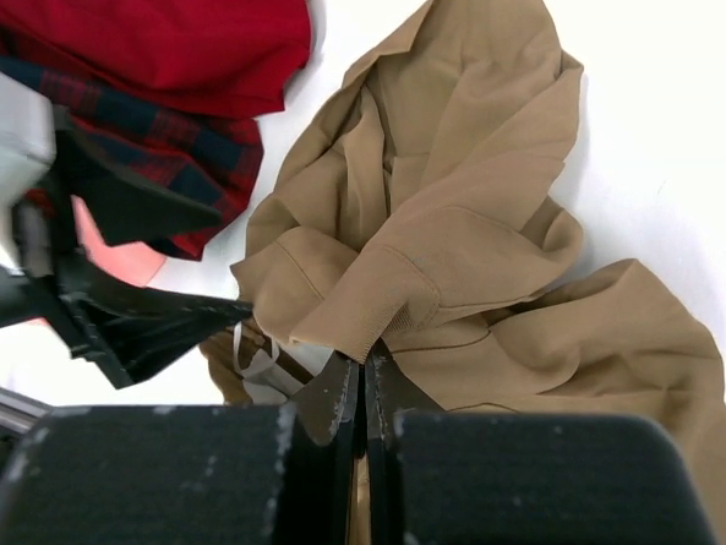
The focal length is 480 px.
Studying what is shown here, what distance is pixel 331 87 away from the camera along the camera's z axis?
47.3 centimetres

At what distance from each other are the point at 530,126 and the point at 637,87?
0.10m

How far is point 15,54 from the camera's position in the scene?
1.166 ft

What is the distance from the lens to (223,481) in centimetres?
3.7

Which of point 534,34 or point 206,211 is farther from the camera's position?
point 534,34

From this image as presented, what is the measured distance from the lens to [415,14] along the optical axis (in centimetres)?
40.4

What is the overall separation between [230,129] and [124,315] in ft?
1.00

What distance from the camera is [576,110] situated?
0.38 metres

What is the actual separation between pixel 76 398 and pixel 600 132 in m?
0.60

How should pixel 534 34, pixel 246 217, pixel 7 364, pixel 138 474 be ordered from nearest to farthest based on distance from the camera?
pixel 138 474 < pixel 534 34 < pixel 246 217 < pixel 7 364

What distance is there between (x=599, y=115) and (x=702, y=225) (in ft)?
0.38

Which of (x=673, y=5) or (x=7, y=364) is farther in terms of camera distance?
(x=7, y=364)

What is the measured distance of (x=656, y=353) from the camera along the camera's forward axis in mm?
333

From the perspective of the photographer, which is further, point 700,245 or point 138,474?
point 700,245

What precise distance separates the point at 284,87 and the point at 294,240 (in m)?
0.23

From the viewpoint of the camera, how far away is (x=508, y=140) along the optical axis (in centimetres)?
36.3

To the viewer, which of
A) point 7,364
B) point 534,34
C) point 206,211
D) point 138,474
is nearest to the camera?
point 138,474

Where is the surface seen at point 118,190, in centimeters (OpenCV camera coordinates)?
(-14.9, -4.9, 28.5)

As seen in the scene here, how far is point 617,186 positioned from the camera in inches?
14.82

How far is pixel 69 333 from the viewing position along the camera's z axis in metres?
0.24

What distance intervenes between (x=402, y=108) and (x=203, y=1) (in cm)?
21.0

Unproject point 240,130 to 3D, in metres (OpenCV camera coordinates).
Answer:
(-0.126, -0.141, 0.480)

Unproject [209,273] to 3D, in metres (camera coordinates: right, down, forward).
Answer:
(-0.160, 0.004, 0.489)
